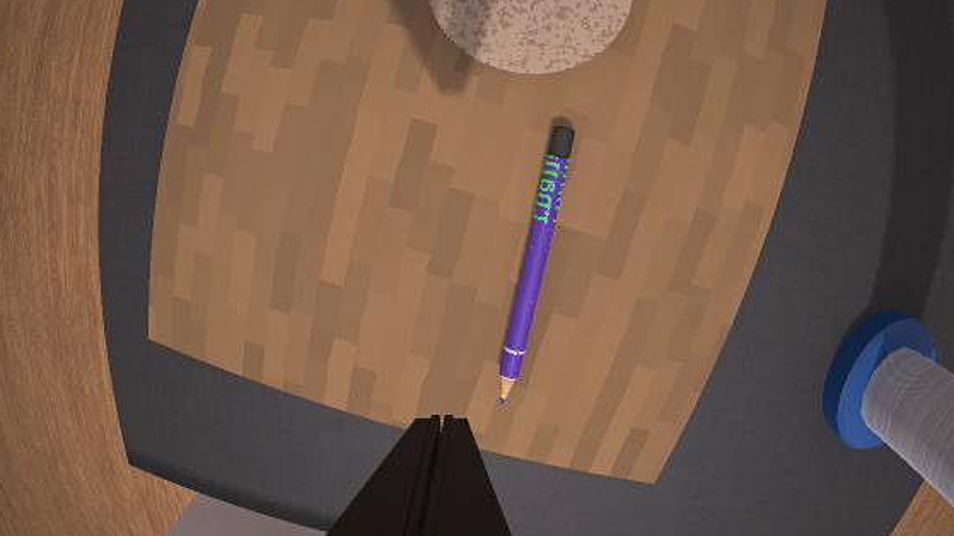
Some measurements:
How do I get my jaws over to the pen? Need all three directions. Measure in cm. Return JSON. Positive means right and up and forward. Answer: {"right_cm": 2.8, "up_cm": 0.7, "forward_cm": 12.8}
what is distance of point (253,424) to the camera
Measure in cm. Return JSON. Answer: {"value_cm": 24.5}
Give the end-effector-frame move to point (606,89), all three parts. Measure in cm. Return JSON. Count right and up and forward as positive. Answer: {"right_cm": 5.9, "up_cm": 8.1, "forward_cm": 13.8}
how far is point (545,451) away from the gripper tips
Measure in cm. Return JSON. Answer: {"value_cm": 17.6}
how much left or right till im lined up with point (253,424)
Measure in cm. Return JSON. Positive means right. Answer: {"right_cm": -13.1}
